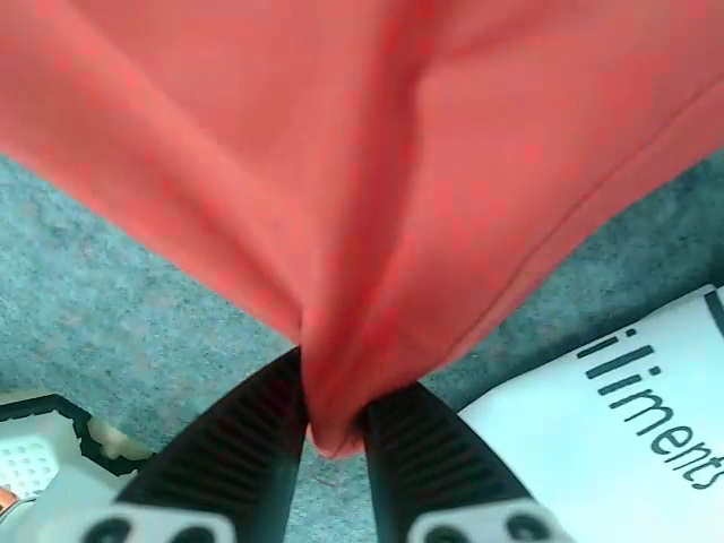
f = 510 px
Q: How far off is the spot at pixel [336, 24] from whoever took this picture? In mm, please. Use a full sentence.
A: In this image, the depth of the spot at pixel [336, 24] is roughly 117mm.
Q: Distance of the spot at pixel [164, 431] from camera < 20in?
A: yes
